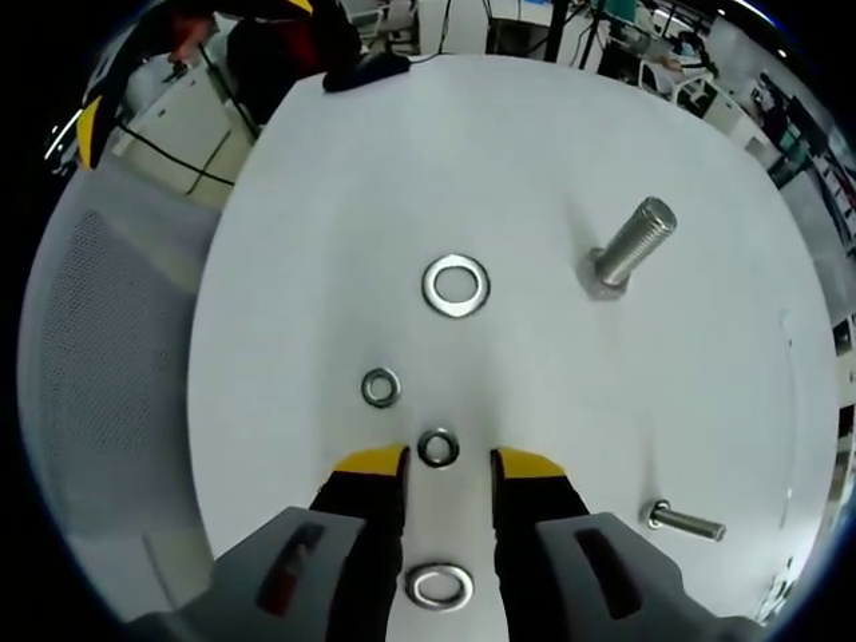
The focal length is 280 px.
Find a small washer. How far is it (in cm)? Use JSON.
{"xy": [438, 448], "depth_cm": 12.3}
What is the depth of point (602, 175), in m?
0.179
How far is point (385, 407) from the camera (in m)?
0.129
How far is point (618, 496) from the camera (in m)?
0.110
